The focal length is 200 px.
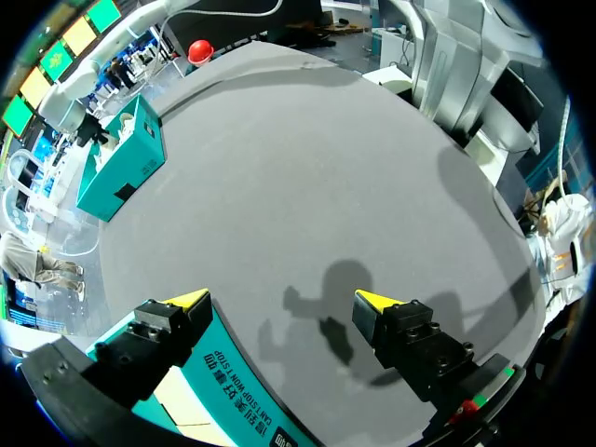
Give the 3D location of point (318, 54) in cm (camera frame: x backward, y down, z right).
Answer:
(-176.9, -209.8, 32.9)

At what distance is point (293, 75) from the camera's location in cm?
47.9

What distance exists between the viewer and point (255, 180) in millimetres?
361

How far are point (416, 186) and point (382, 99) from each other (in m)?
0.264

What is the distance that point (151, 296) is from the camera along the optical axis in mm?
317

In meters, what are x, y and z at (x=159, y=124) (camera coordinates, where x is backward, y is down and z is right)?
(-0.539, -0.363, -0.486)

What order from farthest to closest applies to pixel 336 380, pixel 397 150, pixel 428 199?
pixel 397 150, pixel 428 199, pixel 336 380

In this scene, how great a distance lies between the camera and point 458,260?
242 mm

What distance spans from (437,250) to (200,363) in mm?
377

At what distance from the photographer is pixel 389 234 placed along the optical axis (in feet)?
0.931

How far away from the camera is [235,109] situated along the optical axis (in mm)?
460

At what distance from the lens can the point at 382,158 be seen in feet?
1.086

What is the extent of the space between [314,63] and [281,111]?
28.8cm

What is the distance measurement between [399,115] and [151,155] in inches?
24.58

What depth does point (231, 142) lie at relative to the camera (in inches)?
16.19

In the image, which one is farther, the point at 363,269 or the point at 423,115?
the point at 423,115

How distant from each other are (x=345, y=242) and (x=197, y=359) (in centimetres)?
26.2

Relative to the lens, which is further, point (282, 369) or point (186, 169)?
point (186, 169)

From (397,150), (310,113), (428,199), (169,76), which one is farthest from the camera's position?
(169,76)

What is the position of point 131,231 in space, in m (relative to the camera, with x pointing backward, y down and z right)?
(-0.387, 0.022, -0.414)

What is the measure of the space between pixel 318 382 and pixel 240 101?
2.165 feet

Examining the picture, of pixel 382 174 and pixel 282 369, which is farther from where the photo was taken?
pixel 382 174

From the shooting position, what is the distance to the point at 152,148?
0.391 metres
